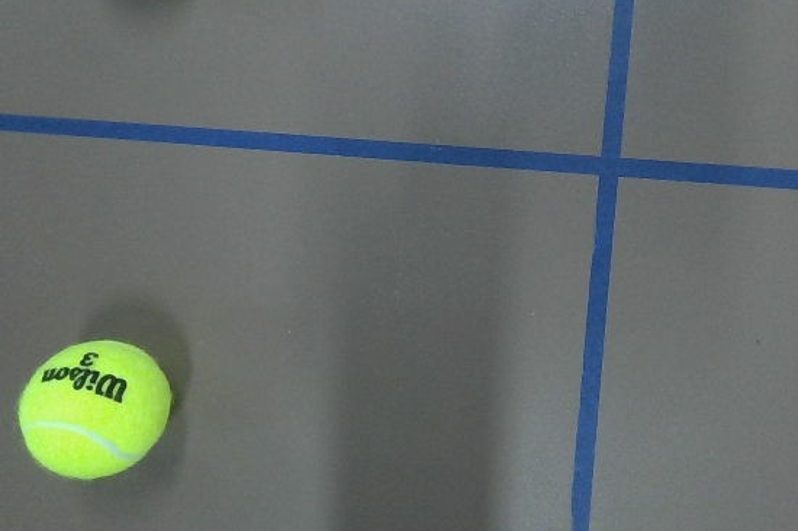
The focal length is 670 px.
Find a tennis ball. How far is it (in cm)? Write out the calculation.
Pixel: (95, 406)
Edge pixels: (65, 350), (124, 468)
Apparent span = √((124 - 65)² + (468 - 350)²) = 132 px
Real span ≈ 6.6 cm
Distance = focal length · real span / apparent span = 670 · 6.6 / 132 = 33.5 cm
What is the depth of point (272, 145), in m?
0.38
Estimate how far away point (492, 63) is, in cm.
36.8
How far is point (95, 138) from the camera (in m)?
0.39
